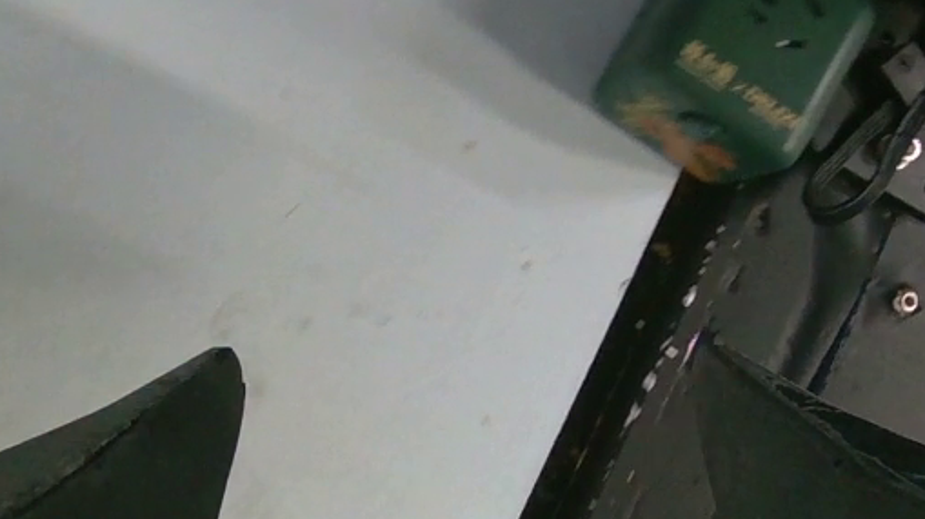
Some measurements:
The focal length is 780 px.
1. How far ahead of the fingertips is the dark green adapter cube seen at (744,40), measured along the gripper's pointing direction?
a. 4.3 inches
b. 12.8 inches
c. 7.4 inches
a. 4.3 inches
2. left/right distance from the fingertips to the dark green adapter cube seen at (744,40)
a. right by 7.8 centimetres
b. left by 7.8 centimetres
a. right by 7.8 centimetres
